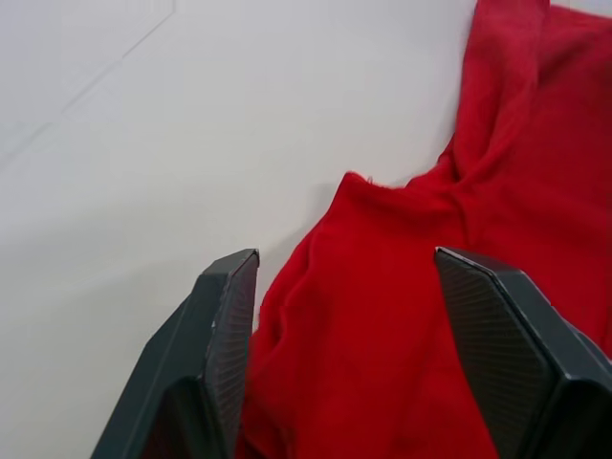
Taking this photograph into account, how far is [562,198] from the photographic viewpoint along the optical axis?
0.174 m

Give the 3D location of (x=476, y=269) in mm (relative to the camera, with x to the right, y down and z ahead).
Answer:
(35, 8, 77)

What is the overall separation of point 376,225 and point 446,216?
33mm

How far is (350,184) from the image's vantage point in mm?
163

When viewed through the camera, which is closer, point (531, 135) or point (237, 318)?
point (237, 318)

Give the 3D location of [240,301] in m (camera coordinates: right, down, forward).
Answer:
(-0.014, 0.015, 0.078)

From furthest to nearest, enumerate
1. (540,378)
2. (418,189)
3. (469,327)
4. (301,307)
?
1. (418,189)
2. (301,307)
3. (469,327)
4. (540,378)

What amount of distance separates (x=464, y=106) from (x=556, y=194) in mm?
71

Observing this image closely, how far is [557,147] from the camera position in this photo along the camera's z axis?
0.192 metres

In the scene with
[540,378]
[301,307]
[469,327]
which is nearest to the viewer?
[540,378]

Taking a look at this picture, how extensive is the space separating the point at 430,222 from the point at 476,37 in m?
0.193

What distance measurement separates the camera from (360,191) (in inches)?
6.17

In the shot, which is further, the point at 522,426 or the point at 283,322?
the point at 283,322

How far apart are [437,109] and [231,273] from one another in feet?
0.631

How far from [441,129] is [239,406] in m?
0.188

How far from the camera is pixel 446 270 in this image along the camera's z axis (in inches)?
3.67

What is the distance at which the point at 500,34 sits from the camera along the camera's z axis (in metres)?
0.252

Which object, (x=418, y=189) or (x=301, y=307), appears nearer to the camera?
(x=301, y=307)

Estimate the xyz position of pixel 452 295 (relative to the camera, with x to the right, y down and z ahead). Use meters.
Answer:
(0.035, 0.016, 0.089)

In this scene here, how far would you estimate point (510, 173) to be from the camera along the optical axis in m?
0.181

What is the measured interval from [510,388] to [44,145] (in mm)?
226

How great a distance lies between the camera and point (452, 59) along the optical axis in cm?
26.0

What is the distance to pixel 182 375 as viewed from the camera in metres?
0.056
